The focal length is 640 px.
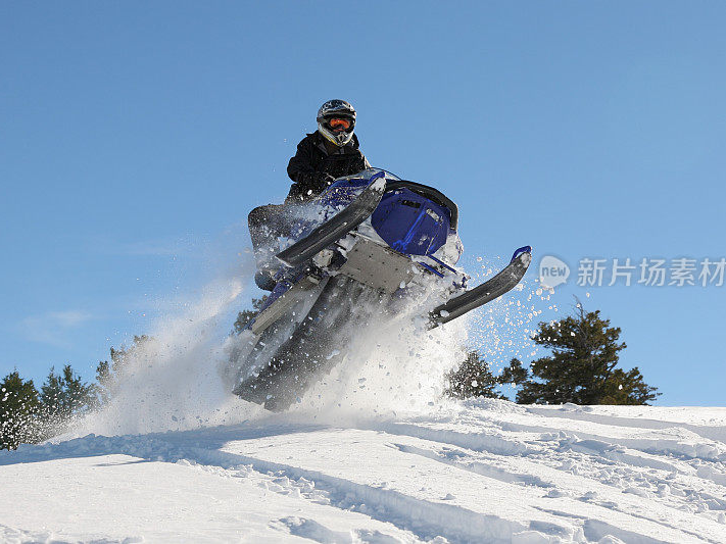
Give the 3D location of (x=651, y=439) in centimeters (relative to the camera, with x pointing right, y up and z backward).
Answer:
(222, -128, -494)

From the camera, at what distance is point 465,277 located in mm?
6541

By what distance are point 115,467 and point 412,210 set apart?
11.9 ft

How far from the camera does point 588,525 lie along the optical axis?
2.75 metres

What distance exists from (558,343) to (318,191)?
16033mm

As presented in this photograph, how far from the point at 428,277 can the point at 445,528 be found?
365 centimetres

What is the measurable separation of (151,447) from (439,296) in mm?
3208

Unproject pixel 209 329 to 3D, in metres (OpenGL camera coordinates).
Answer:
(-1.90, -0.71, -7.95)

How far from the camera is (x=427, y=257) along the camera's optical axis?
240 inches

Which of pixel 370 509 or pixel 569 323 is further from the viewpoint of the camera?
pixel 569 323

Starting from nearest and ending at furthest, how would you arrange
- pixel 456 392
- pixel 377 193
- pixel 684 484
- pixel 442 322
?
pixel 684 484 < pixel 377 193 < pixel 442 322 < pixel 456 392

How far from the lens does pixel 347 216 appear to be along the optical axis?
5.57m

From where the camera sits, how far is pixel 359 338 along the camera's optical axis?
21.1 feet

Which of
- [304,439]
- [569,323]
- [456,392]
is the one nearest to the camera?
[304,439]

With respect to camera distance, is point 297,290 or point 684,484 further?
point 297,290

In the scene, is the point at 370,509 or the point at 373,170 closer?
the point at 370,509

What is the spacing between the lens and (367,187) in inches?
217

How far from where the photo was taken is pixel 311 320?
6.20 m

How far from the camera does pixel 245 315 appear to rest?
24.9 feet

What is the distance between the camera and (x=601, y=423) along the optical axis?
20.2 feet

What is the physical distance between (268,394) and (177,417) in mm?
1098

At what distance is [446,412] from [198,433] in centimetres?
228

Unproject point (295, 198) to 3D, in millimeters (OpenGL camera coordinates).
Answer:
(-732, 799, -6959)
